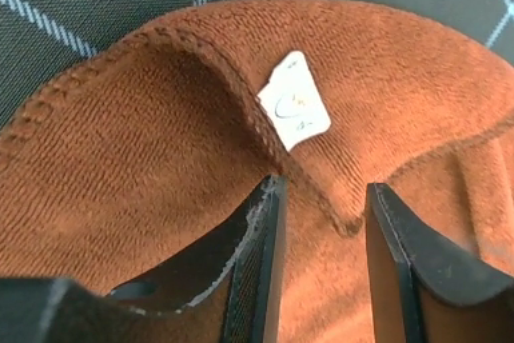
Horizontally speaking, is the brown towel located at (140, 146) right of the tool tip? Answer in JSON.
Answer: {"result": false}
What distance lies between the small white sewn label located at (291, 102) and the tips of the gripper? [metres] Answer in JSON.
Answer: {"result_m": 0.028}
